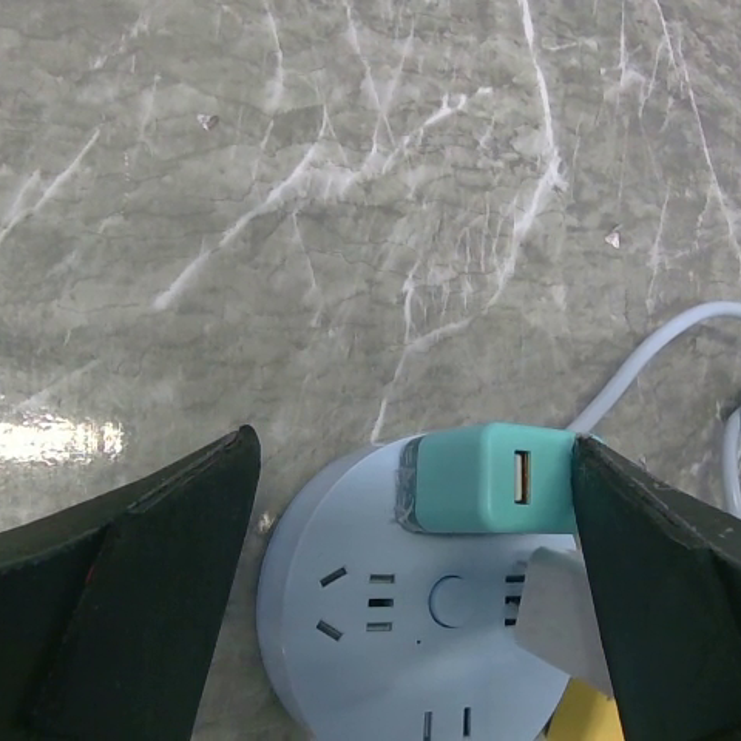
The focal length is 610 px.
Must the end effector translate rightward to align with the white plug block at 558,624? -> Yep.
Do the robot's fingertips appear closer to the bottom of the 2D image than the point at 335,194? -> Yep.
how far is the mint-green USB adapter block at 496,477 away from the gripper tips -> Around 2.2 cm.
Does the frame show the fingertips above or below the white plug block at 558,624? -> Above.
